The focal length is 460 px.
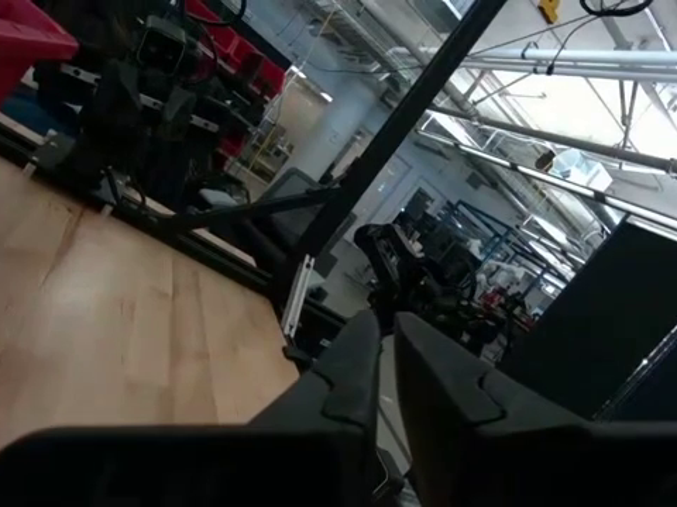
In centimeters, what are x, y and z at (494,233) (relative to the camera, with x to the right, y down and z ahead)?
(193.1, -25.2, 561.3)

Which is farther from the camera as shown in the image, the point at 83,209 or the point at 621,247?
the point at 621,247

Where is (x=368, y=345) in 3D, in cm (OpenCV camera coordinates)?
(0.6, 1.7, 8.5)

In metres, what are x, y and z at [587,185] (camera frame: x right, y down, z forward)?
(2.804, -0.769, 5.069)

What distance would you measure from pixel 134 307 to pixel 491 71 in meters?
5.273

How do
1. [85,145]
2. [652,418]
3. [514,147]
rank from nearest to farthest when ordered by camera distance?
[85,145] → [652,418] → [514,147]

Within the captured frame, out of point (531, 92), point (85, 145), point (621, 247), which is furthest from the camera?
point (531, 92)

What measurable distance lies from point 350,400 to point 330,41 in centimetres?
610.0

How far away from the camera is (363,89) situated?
5.689 m

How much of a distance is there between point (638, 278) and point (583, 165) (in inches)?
140.50

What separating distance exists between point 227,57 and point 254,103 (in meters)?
0.465

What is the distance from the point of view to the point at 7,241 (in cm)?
45.6

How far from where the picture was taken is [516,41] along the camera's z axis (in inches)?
168.31

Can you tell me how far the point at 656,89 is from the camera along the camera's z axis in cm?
348.9

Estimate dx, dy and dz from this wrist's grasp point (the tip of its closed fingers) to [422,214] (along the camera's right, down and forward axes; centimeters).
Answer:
(103.9, -50.3, 558.4)

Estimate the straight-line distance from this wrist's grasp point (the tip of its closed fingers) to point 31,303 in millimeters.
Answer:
406

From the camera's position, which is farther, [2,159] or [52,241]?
[2,159]

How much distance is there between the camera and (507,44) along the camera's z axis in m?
4.399

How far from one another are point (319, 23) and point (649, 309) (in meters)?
4.955

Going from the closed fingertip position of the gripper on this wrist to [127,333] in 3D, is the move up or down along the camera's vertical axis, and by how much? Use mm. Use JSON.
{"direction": "down", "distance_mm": 60}

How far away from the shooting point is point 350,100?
224.10 inches

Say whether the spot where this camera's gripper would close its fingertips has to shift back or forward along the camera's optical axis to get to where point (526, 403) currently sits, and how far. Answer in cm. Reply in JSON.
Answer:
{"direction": "back", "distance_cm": 4.7}

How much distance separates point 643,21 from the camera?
10.493 feet

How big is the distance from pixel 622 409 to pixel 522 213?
408.2 centimetres

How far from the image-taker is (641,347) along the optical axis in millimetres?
1860

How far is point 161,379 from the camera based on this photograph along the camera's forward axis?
43.4cm

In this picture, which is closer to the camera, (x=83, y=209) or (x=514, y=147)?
(x=83, y=209)
